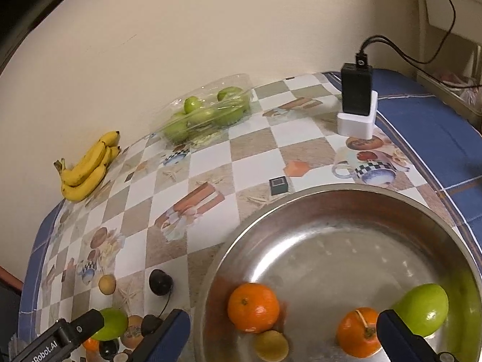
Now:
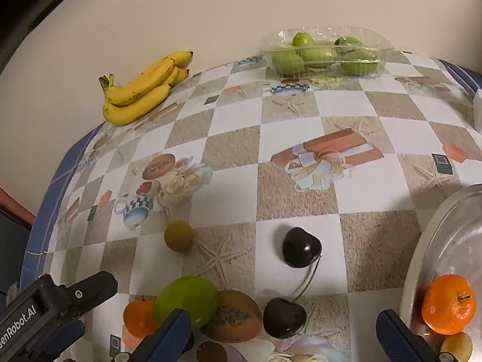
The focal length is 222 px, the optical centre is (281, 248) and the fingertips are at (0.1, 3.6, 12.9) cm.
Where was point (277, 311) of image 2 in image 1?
[145, 323]
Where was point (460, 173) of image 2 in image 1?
[297, 187]
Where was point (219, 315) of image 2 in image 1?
[129, 332]
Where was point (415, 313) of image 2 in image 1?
[221, 317]
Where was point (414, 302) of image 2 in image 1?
[212, 310]
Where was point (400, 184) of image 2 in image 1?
[233, 218]
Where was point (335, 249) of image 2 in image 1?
[183, 279]
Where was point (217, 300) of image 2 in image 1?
[127, 322]
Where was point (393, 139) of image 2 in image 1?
[237, 179]
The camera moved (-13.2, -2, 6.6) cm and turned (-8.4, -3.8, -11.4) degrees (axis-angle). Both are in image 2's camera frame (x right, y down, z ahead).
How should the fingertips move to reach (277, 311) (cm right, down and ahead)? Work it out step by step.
In image 1: (145, 323)
Lens distortion: too large to triangulate
Estimated depth ≈ 13.5 cm
Right of the camera ≈ -0.2 cm
Down from the camera ≈ 4.0 cm
From the fingertips = (right, down, depth) - fingertips = (-0.2, 4.0, 13.5) - (0.1, 3.6, 12.9) = (-0.3, 0.4, 0.6) cm
Between the fingers? yes
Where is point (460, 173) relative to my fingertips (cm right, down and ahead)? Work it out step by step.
In image 1: (297, 187)
Lens distortion: too large to triangulate
Estimated depth ≈ 16.2 cm
Right of the camera ≈ 18.2 cm
Down from the camera ≈ -7.6 cm
From the fingertips = (right, down, depth) - fingertips = (18.2, -7.6, 16.2) - (0.1, 3.6, 12.9) = (18.1, -11.2, 3.3) cm
Between the fingers? no
